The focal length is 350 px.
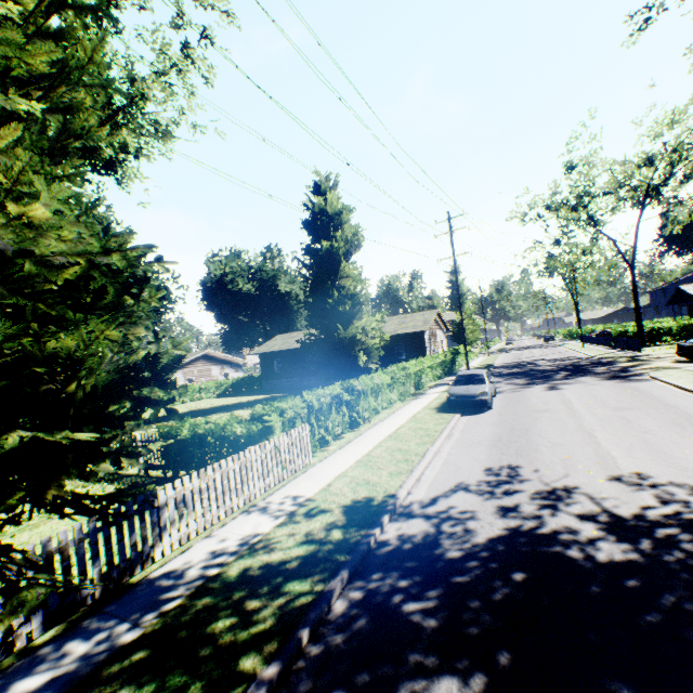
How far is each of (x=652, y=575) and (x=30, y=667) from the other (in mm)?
7829

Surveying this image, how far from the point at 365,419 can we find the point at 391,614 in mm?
12498

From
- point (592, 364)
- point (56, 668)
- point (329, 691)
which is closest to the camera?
point (329, 691)

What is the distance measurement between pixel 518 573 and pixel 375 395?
12230mm

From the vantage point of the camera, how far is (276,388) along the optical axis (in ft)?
135

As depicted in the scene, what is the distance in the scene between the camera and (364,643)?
4.04 m

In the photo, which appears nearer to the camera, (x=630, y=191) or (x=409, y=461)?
(x=409, y=461)

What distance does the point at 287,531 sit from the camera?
6.68 m

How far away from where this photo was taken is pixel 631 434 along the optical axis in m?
10.0

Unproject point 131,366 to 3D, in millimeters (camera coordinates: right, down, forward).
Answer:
(-3157, 294, 5090)

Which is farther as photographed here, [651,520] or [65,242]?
[651,520]

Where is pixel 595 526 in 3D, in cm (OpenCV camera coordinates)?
(413, 300, 576)

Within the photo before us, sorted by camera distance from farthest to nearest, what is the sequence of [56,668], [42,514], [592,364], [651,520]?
[592,364]
[42,514]
[651,520]
[56,668]

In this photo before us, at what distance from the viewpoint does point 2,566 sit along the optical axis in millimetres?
3785

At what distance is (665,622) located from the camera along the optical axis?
12.5 ft

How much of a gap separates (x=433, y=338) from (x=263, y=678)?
3432 centimetres

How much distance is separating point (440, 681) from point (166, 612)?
3.72 metres

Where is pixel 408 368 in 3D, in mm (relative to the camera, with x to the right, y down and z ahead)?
(3981, 1419, 22156)

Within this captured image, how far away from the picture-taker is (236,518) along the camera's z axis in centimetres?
753

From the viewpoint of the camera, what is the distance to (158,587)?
5410 mm

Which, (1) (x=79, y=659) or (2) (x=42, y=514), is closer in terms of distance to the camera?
(1) (x=79, y=659)

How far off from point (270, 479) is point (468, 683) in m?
6.57

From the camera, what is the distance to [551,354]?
140 feet
